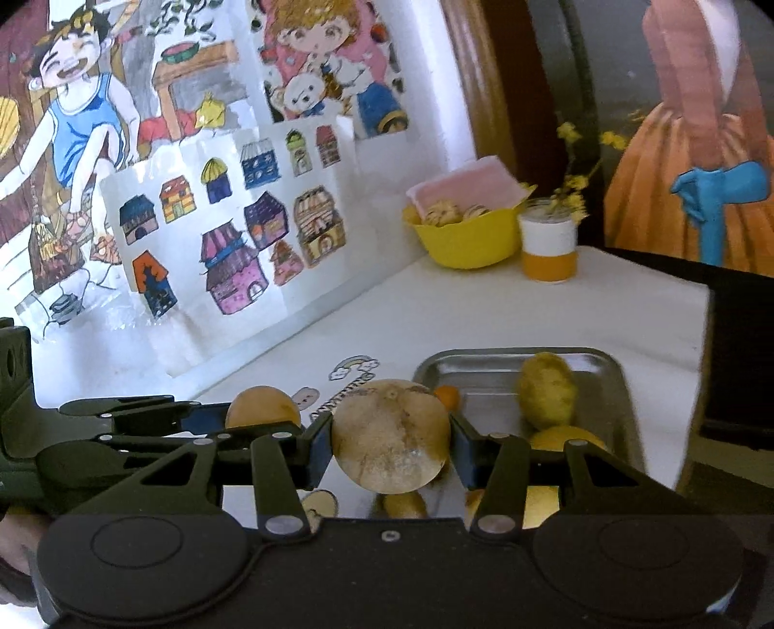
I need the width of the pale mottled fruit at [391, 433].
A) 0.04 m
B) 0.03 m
A
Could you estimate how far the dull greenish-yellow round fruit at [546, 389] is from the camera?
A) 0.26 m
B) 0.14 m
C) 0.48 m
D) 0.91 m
A
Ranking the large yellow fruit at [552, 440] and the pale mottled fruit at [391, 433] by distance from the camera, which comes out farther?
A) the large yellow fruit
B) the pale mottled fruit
A
